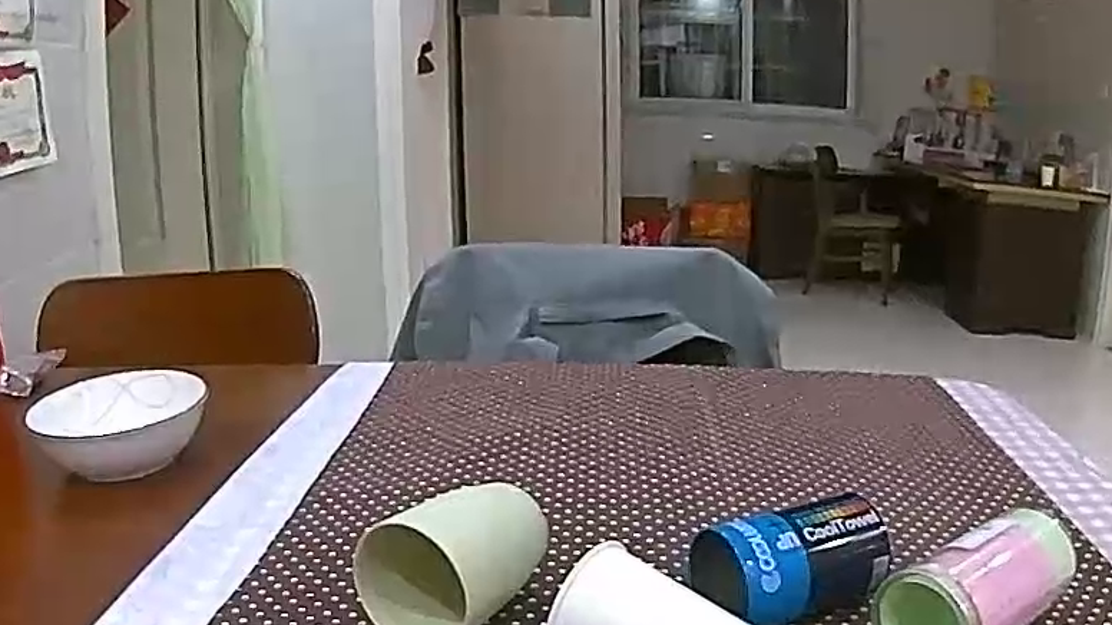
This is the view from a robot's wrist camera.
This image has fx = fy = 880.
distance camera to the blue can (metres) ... 0.46
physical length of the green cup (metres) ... 0.12
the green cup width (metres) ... 0.07
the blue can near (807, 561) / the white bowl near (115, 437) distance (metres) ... 0.52
